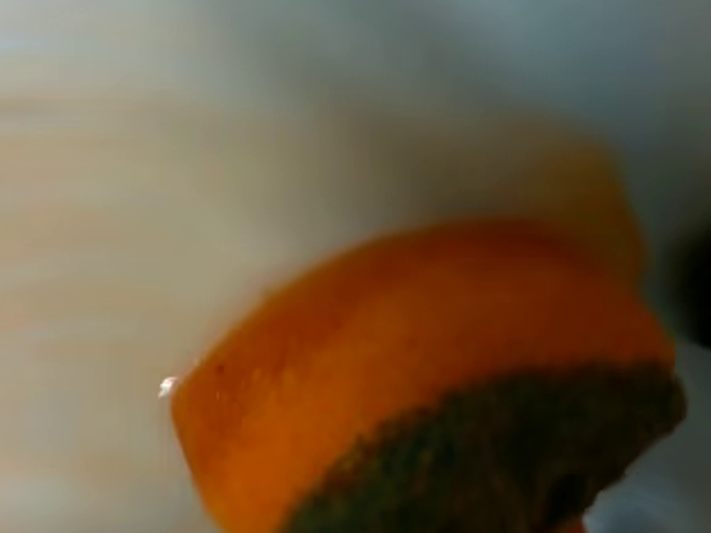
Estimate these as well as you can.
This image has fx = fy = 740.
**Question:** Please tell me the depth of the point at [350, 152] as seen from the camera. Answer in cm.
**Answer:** About 8.4 cm from the camera.

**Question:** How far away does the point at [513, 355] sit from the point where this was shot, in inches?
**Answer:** 3.3 in, roughly.

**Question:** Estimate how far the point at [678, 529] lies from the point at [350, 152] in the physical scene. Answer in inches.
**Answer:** 3.0 in

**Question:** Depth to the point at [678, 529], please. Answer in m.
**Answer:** 0.104 m, roughly.

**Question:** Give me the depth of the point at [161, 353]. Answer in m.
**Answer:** The camera is 0.081 m from the point at [161, 353].

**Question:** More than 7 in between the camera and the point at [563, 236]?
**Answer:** no

